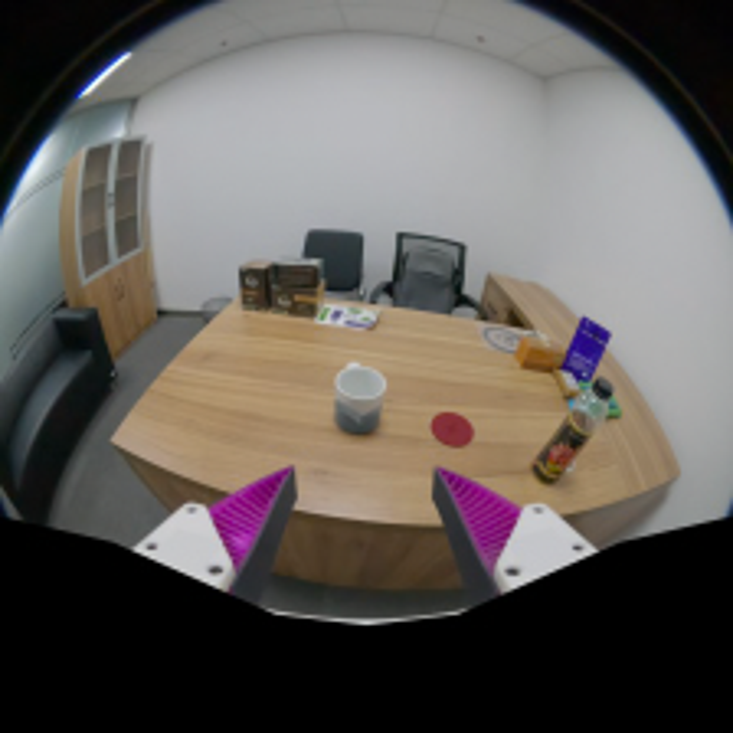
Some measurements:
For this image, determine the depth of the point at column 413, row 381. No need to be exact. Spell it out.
Sixty-seven centimetres.
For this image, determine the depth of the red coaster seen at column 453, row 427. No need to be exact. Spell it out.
Fifty-five centimetres.
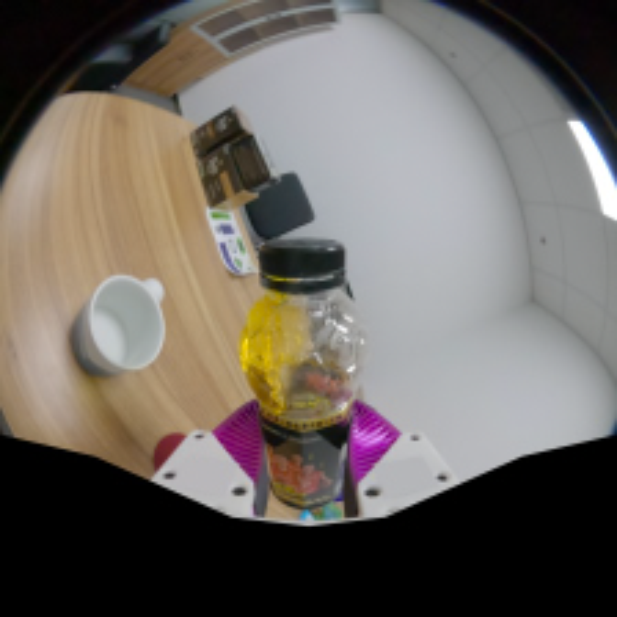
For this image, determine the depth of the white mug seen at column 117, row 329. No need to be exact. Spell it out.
Twenty-one centimetres.
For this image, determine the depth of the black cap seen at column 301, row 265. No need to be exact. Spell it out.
Eight centimetres.
